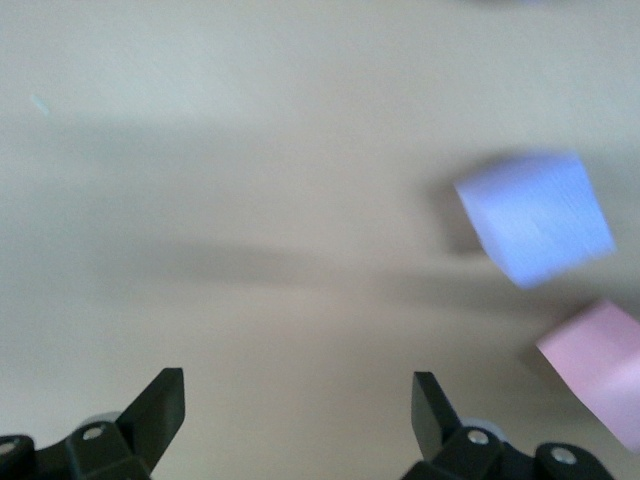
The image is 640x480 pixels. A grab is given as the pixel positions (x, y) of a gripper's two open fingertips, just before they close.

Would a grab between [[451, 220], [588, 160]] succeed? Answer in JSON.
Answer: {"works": true}

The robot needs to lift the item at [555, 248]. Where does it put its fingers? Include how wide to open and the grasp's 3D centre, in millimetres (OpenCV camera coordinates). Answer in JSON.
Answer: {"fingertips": [[498, 274], [560, 147]], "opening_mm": 90, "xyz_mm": [134, -20, 252]}

